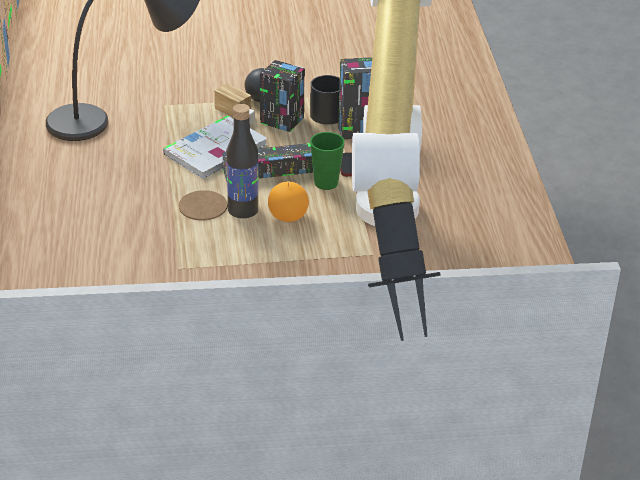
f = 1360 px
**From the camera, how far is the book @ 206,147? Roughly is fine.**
~2.8 meters

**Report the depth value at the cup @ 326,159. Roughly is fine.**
~2.6 meters

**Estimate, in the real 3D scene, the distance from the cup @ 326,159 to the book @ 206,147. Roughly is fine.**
~0.3 meters

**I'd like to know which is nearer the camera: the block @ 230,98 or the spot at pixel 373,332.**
the spot at pixel 373,332

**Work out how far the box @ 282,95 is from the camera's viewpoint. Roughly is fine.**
~2.8 meters

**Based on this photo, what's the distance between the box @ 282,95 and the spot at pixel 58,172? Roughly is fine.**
~0.5 meters

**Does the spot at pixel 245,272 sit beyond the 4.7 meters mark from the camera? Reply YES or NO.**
NO

